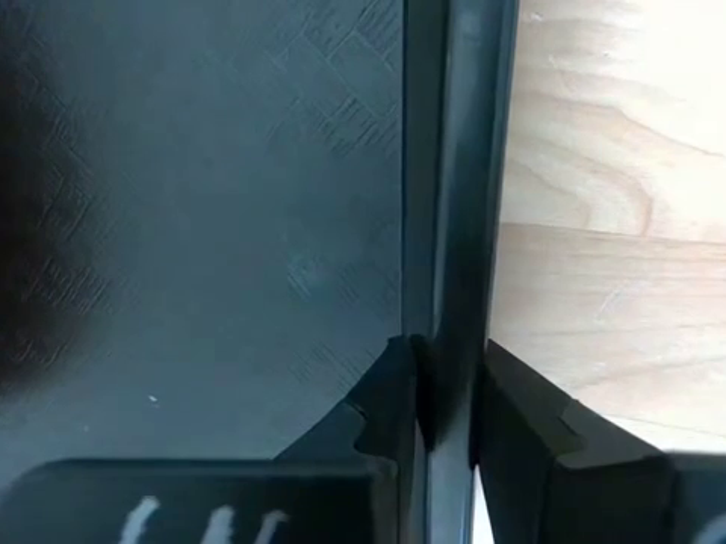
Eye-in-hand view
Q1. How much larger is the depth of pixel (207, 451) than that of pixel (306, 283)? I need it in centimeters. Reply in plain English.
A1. Roughly 3.0 centimeters farther from the camera.

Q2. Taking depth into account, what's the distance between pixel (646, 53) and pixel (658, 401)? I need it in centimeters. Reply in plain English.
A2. About 7.7 centimeters.

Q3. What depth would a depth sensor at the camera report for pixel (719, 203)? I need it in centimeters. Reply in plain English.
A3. I'd say 9.1 centimeters.

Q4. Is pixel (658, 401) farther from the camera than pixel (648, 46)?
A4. yes

